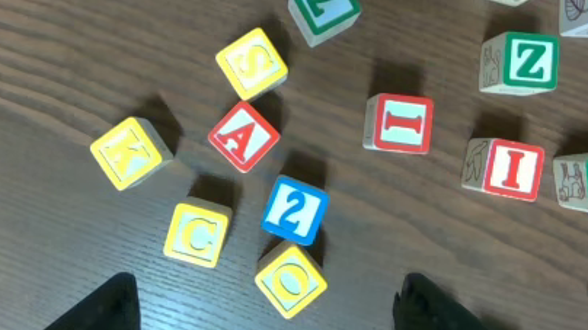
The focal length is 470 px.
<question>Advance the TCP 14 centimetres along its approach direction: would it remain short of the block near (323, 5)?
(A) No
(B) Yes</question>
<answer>B</answer>
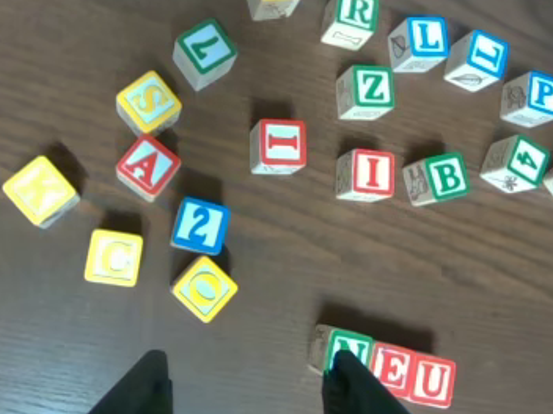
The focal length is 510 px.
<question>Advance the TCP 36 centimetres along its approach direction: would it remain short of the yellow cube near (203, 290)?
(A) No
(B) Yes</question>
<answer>A</answer>
